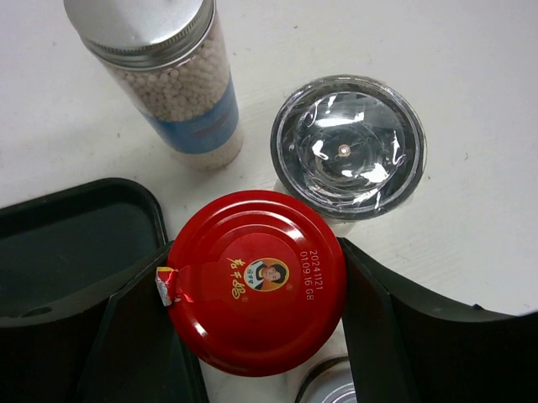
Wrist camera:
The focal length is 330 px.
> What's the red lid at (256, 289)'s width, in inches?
2.4 inches.
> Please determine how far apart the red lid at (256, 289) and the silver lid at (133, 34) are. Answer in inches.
4.2 inches.
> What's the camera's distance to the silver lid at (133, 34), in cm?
12.4 centimetres.
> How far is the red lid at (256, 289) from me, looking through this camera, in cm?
11.7 centimetres.
